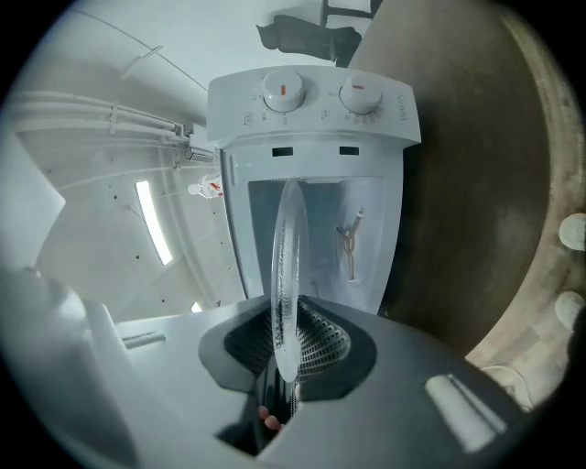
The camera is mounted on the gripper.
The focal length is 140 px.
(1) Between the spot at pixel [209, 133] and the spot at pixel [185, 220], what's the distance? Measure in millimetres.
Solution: About 3367 mm
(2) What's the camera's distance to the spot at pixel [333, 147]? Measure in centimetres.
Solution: About 14.5 cm
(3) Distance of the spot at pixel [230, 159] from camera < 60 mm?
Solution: No
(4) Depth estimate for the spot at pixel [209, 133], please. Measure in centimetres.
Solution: About 11.2 cm
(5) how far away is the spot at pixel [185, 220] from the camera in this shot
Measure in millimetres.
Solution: About 2584 mm
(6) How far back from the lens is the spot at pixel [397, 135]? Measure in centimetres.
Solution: About 11.5 cm
